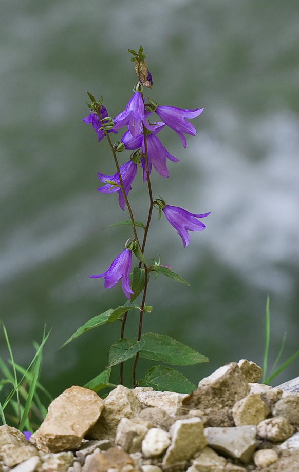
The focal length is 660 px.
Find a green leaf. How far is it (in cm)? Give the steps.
Pixel: (169, 350)
Edges: (141, 339), (208, 361)
Span in the image = √((208 − 141)² + (361 − 339)²) = 71 px
Physical span ≈ 4.8 cm
Depth = focal length × physical span ÷ span in the image = 660 × 4.8 ÷ 71 = 44.6 cm
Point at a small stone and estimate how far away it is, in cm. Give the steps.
Pixel: (115, 412)
Edges: (94, 438), (132, 390)
Span in the image = √((132 − 94)² + (438 − 390)²) = 61 px
Physical span ≈ 3.2 cm
Depth = focal length × physical span ÷ span in the image = 660 × 3.2 ÷ 61 = 34.6 cm
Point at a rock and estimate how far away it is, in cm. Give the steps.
Pixel: (68, 420)
Edges: (39, 450), (94, 392)
Span in the image = √((94 − 39)² + (450 − 392)²) = 80 px
Physical span ≈ 4.1 cm
Depth = focal length × physical span ÷ span in the image = 660 × 4.1 ÷ 80 = 33.8 cm
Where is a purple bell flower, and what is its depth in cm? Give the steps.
Pixel: (118, 272)
Edges: (111, 288), (127, 249)
Span in the image = √((127 − 111)² + (288 − 249)²) = 42 px
Physical span ≈ 2.8 cm
Depth = focal length × physical span ÷ span in the image = 660 × 2.8 ÷ 42 = 44.0 cm
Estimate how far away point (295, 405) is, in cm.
33.1
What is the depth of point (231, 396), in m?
0.341
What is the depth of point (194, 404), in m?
0.341
